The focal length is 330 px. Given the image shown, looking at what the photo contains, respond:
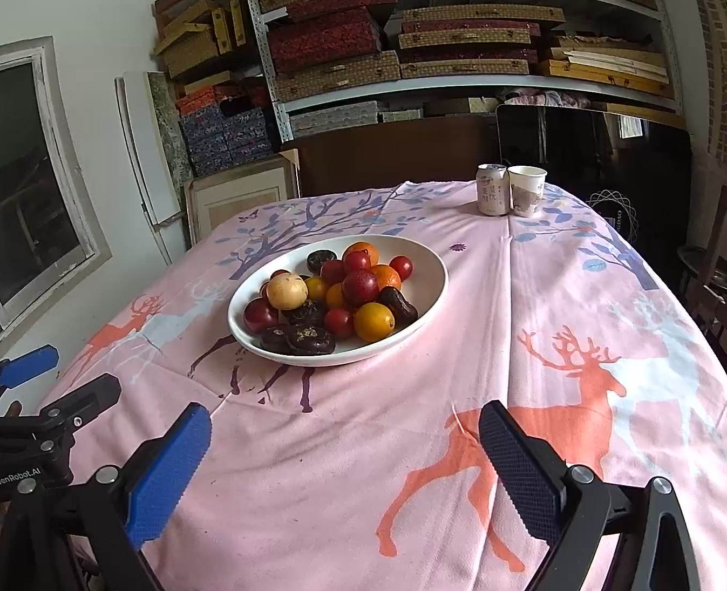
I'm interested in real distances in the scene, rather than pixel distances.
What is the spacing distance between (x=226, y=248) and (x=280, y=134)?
3.188ft

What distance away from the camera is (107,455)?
0.229 meters

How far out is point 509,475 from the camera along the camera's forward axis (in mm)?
83

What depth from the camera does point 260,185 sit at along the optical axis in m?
1.422

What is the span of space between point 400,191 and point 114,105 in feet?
4.748

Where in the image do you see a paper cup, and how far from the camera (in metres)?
(526, 190), 0.521 metres

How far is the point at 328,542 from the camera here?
0.163 meters

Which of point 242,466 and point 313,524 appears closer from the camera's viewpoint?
point 313,524

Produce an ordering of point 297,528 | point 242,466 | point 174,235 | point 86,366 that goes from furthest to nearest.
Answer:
point 174,235, point 86,366, point 242,466, point 297,528

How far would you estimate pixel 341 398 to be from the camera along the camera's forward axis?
277mm

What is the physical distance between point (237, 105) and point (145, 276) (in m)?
1.017

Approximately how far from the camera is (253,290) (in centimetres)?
42.2

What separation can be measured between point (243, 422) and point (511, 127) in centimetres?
128.5

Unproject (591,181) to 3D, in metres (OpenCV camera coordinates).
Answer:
(0.921, -0.470, 1.053)

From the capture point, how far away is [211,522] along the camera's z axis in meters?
0.176

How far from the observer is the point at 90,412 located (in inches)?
4.65

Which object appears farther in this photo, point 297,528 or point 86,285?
point 86,285

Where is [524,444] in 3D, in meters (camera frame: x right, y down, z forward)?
(0.047, 0.042, 0.081)
